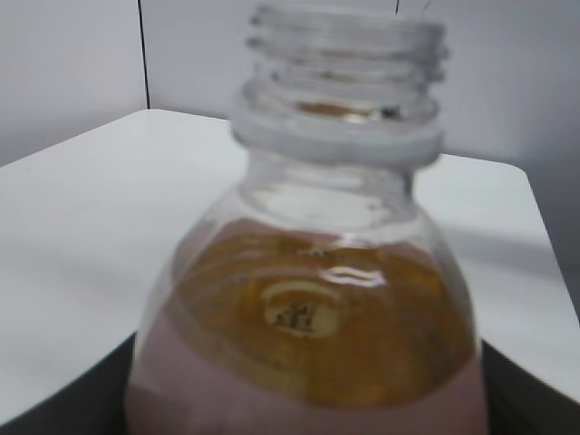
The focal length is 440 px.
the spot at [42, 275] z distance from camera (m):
0.238
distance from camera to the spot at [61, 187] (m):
0.322
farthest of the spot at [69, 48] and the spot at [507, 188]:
spot at [69, 48]
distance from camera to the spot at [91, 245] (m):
0.265
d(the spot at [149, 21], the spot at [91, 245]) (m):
0.298
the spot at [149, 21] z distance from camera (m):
0.469
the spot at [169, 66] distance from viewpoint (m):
0.483
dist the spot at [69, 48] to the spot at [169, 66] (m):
0.099
